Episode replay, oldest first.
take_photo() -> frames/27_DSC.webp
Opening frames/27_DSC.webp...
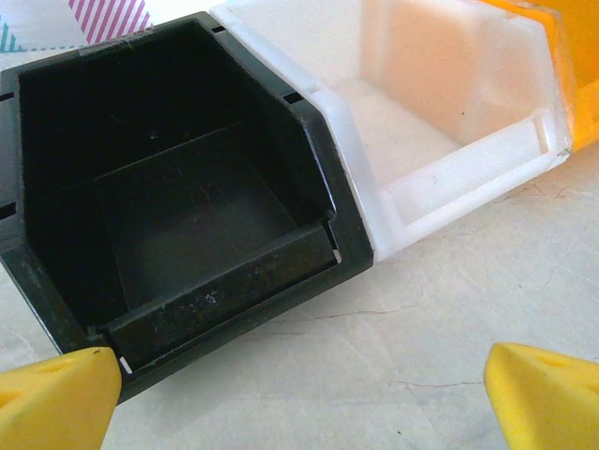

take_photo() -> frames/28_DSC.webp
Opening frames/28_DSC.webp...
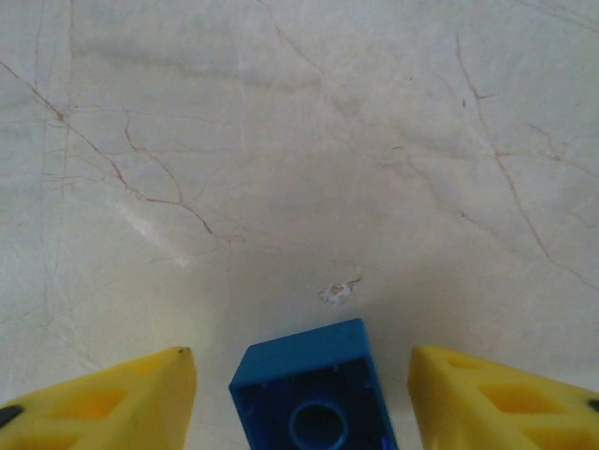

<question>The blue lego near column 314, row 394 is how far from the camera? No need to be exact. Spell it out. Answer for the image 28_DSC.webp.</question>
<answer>Eight centimetres</answer>
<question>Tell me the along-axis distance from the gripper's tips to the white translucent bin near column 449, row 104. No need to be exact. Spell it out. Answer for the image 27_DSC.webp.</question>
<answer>Seventeen centimetres</answer>
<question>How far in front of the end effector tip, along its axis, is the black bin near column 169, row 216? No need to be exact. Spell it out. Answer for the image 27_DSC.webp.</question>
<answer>Fourteen centimetres</answer>
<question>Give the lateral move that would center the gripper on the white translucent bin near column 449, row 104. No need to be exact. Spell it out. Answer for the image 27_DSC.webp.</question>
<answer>Right: ten centimetres</answer>
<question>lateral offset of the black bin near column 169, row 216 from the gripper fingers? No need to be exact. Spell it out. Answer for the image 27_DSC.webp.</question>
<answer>Left: eight centimetres</answer>
